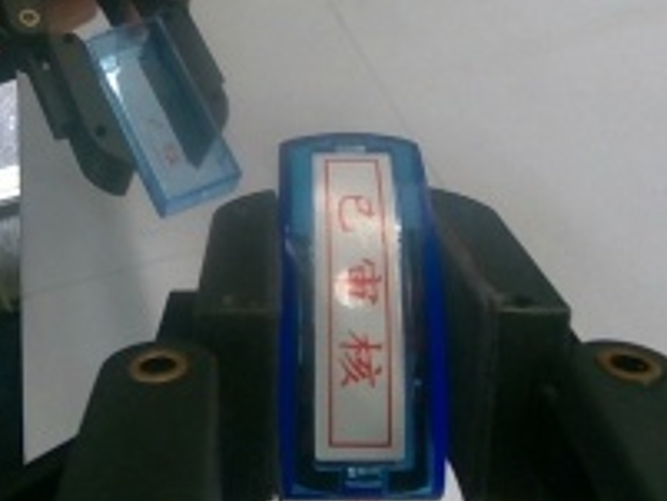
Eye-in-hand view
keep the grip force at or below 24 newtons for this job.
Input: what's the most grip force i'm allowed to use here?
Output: you can use up to 24 newtons.
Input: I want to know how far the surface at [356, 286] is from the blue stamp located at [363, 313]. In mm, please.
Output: About 3 mm
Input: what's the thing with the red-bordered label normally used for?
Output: marking paper with ink
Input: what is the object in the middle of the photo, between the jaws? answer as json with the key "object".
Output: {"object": "stamp"}
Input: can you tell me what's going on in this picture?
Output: a dark gripper is holding a blue stamp with red chinese characters on its label, and another gripper at the upper left holds a clear blue plastic cap, over a pale surface.
